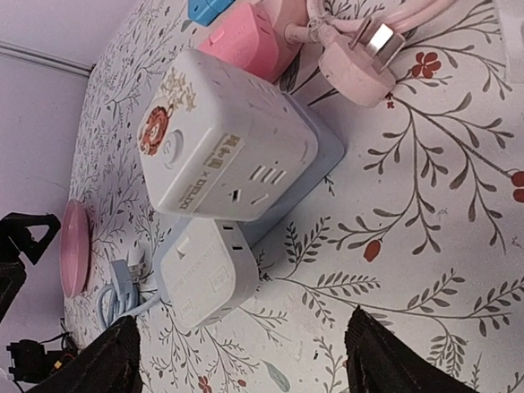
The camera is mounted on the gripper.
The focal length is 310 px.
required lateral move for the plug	left
